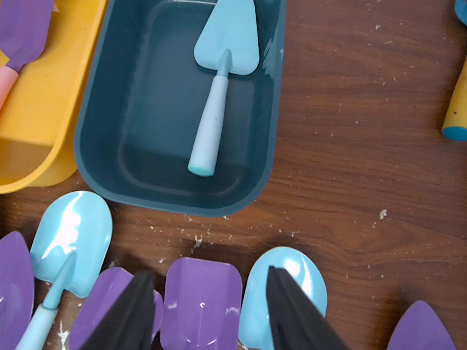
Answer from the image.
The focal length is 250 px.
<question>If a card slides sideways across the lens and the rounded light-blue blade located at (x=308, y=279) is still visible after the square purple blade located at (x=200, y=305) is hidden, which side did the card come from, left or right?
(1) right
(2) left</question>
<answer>2</answer>
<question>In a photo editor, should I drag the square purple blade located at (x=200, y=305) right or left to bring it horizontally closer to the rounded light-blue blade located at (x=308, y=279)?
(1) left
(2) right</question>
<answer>2</answer>
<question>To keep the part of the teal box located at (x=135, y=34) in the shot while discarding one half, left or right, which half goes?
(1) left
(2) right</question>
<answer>2</answer>
